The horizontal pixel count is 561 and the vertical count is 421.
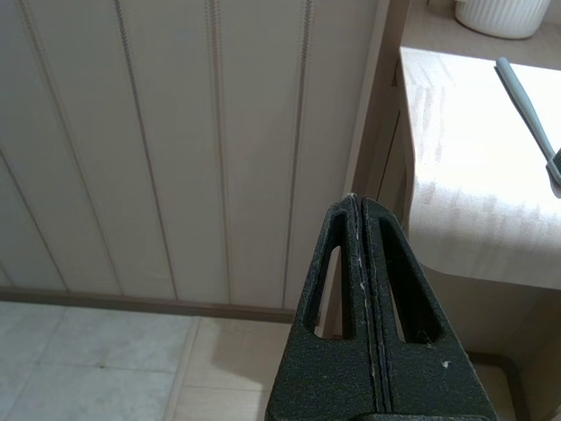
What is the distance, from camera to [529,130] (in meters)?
0.29

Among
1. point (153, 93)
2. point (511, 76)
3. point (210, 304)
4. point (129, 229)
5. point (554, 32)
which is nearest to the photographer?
point (511, 76)

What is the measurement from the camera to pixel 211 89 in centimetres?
65.0

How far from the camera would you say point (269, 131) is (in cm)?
69.1

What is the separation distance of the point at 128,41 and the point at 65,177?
33.1 cm

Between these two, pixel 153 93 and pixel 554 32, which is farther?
pixel 153 93

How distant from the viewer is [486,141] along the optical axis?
0.905 ft

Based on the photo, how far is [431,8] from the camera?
17.68 inches

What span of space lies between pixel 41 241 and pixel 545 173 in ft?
3.32

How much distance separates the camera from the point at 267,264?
95.1 cm

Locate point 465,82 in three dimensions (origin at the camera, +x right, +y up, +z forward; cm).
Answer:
(14.9, 10.4, 33.2)

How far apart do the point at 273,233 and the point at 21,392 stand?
2.284 feet

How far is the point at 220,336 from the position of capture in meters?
1.09

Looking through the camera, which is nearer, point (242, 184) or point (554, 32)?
point (554, 32)

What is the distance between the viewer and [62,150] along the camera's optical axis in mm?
777

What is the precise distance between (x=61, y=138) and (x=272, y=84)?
38.4 cm

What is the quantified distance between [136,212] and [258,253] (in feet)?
0.86

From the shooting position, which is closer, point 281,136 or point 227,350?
point 281,136

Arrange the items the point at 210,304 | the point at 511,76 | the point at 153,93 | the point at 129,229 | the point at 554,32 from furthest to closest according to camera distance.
the point at 210,304 > the point at 129,229 > the point at 153,93 > the point at 554,32 > the point at 511,76

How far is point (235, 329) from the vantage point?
3.617 feet

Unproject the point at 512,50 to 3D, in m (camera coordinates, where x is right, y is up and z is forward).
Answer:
(0.217, 0.150, 0.381)

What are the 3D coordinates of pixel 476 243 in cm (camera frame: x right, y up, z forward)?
(12.5, -2.1, 26.0)

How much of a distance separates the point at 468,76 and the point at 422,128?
9.7cm
